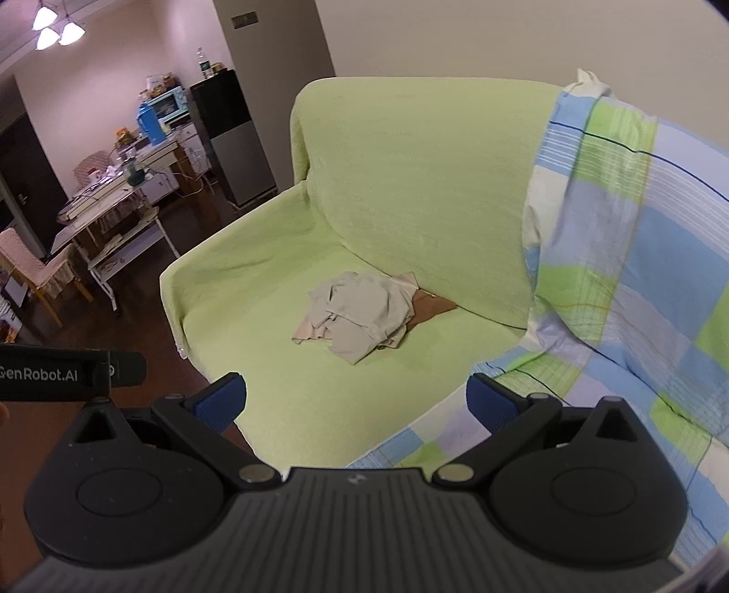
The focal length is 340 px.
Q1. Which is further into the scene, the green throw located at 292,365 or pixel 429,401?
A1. The green throw located at 292,365

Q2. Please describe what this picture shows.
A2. A black gripper is positioned in front of a sofa draped in pale green and checked fabric, with crumpled cloth on the seat and a cluttered table and dark refrigerator in the background.

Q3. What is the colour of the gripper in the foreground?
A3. Black

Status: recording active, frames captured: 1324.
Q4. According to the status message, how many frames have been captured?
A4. 1324 frames

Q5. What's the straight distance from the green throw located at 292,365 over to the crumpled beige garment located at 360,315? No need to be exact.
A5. About 20 cm

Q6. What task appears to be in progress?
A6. The gripper appears to be approaching the crumpled cloth on the sofa, possibly to pick it up.

